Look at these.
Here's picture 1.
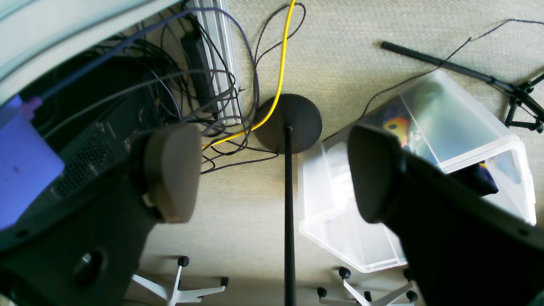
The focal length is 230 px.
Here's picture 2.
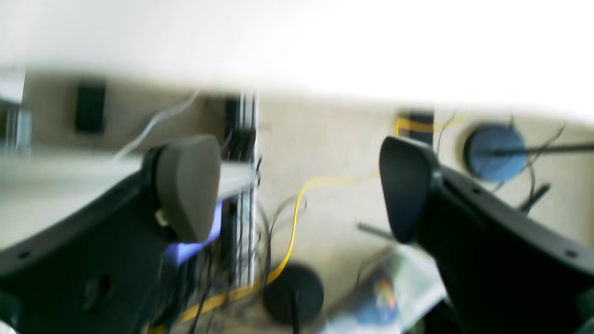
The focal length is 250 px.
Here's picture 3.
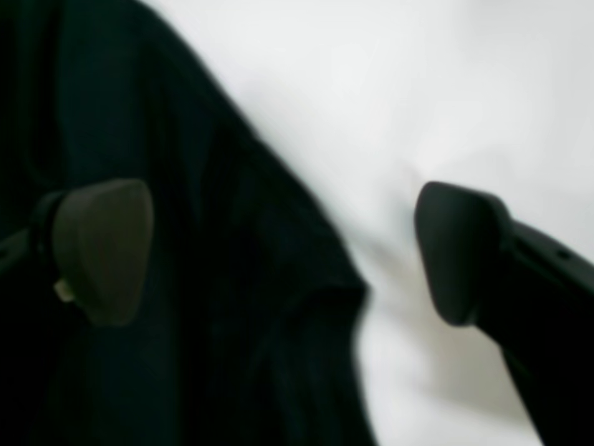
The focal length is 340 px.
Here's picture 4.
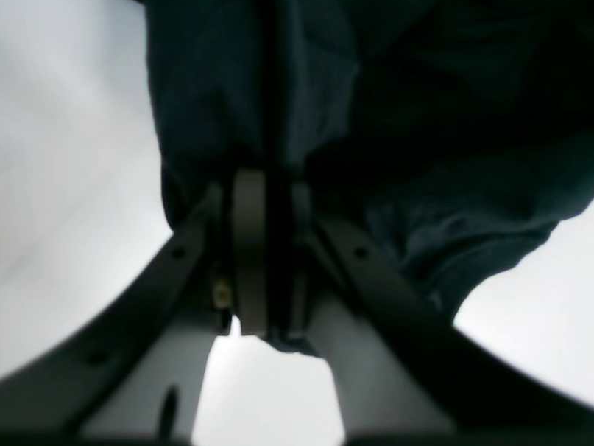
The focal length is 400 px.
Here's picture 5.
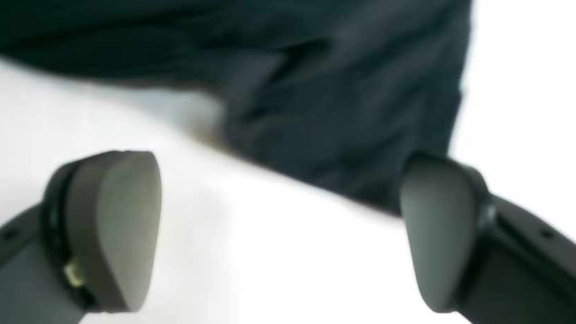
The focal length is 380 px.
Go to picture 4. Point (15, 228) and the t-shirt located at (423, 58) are 217 mm apart.
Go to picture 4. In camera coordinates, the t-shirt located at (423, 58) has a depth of 171 mm.
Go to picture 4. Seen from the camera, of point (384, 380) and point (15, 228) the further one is point (15, 228).
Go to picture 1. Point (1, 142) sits 110 mm from the camera.
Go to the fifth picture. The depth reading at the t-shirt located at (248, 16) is 207 mm.
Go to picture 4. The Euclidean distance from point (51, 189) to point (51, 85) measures 55 mm.
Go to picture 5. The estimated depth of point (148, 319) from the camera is 179 mm.
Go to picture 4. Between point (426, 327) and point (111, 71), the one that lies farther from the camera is point (111, 71).
